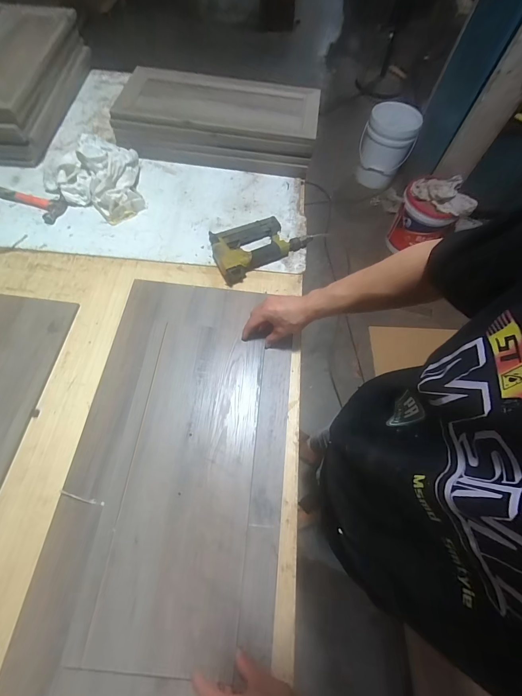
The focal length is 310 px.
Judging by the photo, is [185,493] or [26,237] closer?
[185,493]

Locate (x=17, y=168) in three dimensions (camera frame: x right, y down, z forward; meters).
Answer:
(-0.681, -0.501, 0.856)

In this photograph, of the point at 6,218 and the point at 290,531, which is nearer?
the point at 290,531

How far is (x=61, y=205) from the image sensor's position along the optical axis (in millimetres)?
793

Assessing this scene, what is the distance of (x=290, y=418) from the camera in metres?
0.590

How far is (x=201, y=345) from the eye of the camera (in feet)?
2.047

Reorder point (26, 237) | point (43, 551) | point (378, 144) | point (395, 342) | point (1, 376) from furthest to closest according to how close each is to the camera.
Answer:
point (378, 144)
point (395, 342)
point (26, 237)
point (1, 376)
point (43, 551)

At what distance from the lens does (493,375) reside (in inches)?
9.27

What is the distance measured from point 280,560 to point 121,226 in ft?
2.665

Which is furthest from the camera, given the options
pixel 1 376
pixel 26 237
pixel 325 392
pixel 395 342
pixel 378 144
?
pixel 378 144

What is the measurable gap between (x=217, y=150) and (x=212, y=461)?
821 mm

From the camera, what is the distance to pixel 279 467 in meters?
0.552

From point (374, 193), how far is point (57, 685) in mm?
2626

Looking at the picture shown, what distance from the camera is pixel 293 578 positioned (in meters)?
0.483

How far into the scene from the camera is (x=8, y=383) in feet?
1.998

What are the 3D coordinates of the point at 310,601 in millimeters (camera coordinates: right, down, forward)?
(190, 970, 1174)

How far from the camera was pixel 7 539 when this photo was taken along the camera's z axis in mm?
489

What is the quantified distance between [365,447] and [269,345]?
0.312 meters

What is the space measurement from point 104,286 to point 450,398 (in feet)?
2.296

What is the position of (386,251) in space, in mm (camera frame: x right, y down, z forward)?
(838, -646, 2052)

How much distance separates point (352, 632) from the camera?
1136mm

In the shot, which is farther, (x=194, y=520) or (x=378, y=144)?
(x=378, y=144)

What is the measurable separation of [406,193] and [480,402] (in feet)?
5.867
